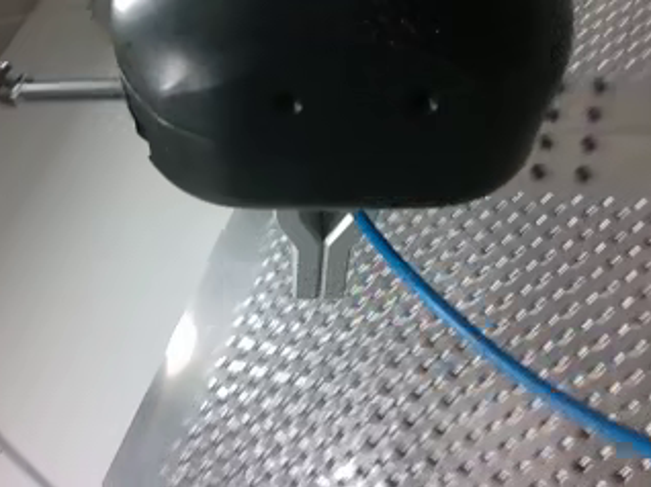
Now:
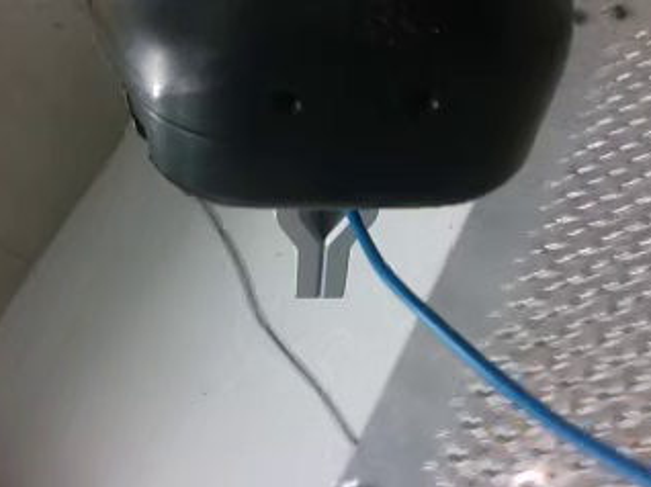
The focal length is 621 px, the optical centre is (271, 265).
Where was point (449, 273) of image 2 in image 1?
[159, 382]
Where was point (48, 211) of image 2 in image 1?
out of view
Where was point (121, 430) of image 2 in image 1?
out of view
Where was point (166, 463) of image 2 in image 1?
out of view
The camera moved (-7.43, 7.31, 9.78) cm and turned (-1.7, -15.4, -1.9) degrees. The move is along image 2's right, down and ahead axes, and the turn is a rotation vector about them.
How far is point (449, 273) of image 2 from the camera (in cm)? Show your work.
Match in image 1: (159, 382)
Lens distortion: small
Without the rotation = (159, 382) rotated by (1.7, 15.4, 1.9) degrees = (324, 361)
Shift in x = 324 - 449 = -125 px
Pixels from centre = 324 - 271 = 53 px
Depth = (focal length × move right - pixels from centre × move ahead) / shift = (621 × (-7.43) - 53 × 9.78) / (-125) = (-4614.03 - 518.34) / (-125) = -5132.37 / (-125) = 41.1 cm
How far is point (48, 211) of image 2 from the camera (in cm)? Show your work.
Match in image 1: out of view, so can't triangulate
Depth by eye ≈ 237.3 cm
